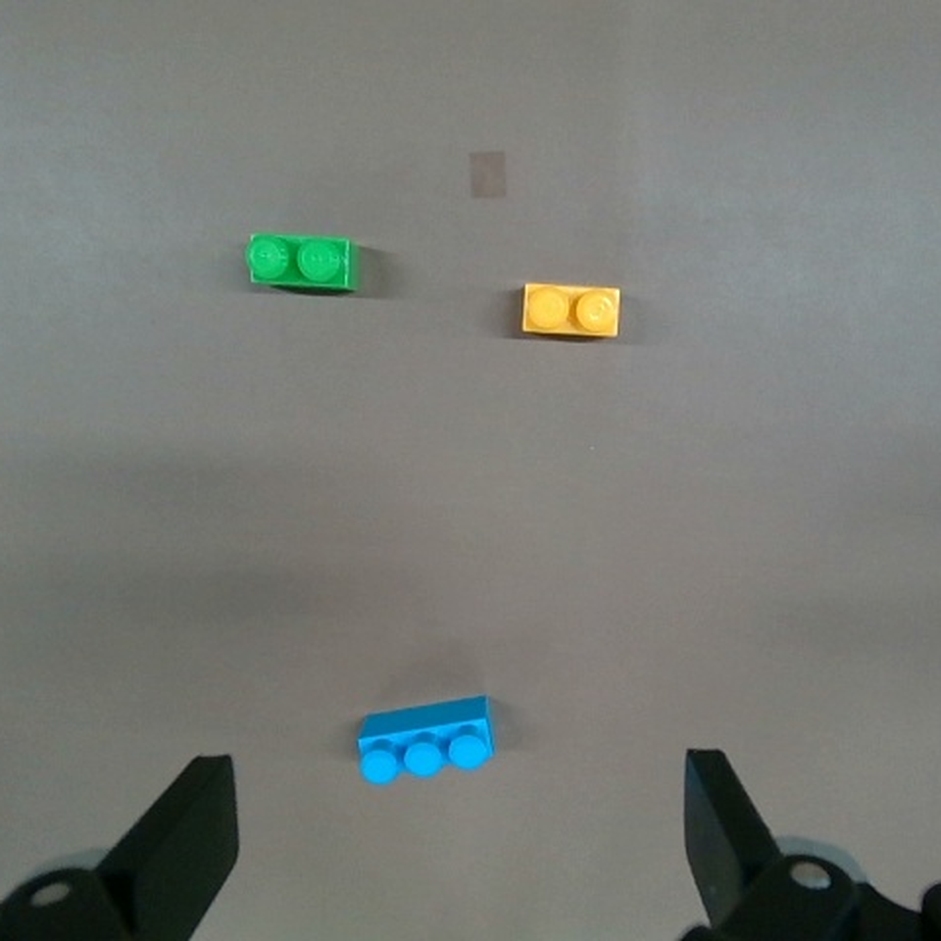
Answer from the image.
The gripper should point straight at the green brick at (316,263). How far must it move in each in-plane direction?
left: 113 mm / up: 170 mm
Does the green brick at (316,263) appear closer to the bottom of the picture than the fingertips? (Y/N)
N
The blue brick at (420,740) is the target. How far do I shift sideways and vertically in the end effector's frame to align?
left: 57 mm / down: 160 mm
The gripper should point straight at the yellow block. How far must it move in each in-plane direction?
right: 38 mm / up: 143 mm
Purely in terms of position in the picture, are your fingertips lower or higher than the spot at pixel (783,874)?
higher
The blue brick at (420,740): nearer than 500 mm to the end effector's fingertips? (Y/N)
Y
